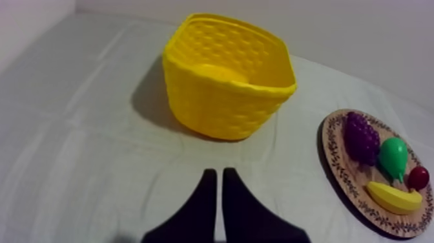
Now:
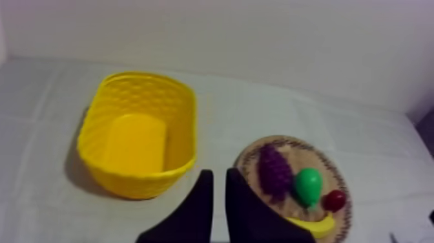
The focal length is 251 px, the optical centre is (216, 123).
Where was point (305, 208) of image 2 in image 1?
[391, 182]
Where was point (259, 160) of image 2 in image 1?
[344, 126]
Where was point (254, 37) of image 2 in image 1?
[331, 16]
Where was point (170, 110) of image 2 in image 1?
[254, 64]
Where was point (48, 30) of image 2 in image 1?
out of view
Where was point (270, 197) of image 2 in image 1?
[357, 164]
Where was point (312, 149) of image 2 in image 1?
[389, 130]
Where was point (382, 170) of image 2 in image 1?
out of view
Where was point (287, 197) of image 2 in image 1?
[373, 167]
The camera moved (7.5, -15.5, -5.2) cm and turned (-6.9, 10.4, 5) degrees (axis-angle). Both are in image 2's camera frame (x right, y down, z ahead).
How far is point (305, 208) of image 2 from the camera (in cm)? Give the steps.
Match in image 1: (391, 182)
Lens distortion: too large to triangulate
Estimated depth ≈ 52.3 cm
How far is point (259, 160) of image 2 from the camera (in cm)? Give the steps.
Match in image 1: (344, 126)
Lens distortion: too large to triangulate
Estimated depth ≈ 55.6 cm
